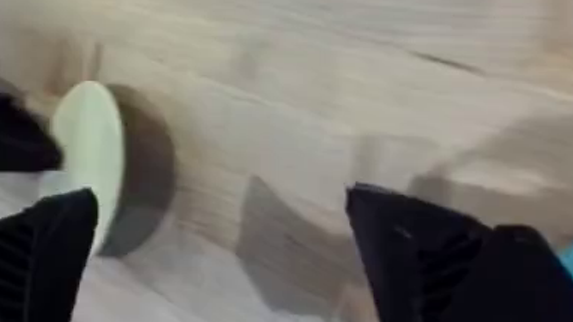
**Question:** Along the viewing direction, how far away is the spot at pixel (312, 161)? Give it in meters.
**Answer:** 0.302 m.

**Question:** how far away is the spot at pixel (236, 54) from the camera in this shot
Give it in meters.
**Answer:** 0.320 m.

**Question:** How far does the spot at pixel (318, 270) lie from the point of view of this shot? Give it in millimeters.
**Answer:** 300 mm.

